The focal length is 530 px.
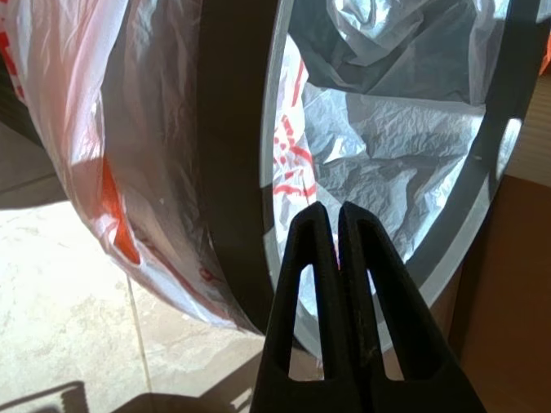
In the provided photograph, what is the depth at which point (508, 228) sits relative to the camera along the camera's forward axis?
1051 mm

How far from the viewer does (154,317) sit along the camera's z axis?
1.807ft

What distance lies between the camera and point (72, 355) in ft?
1.57

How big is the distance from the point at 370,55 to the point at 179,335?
40.9cm

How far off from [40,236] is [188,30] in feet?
1.15

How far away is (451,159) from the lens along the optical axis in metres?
0.30

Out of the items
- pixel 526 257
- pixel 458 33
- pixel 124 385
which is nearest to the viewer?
pixel 458 33

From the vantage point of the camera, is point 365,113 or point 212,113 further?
point 365,113

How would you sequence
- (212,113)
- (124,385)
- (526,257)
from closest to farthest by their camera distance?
(212,113) → (124,385) → (526,257)

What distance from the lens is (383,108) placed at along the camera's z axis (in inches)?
11.35

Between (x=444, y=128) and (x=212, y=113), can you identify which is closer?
(x=212, y=113)

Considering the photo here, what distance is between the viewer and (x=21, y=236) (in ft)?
1.34

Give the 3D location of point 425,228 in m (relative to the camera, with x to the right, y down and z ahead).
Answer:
(0.081, 0.012, 0.286)

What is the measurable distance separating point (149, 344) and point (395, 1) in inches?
16.63

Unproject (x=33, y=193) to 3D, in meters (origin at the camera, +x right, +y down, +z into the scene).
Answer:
(-0.185, -0.009, 0.407)

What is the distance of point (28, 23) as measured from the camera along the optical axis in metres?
0.13

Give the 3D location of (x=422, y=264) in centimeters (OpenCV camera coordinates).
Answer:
(7.5, 3.0, 27.2)

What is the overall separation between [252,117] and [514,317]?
3.734 ft

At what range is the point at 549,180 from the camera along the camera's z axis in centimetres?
73.9

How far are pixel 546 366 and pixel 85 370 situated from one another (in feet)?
3.19

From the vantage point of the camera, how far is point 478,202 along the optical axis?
0.950 feet

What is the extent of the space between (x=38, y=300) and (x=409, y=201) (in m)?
0.32

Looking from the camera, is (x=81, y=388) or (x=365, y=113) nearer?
(x=365, y=113)
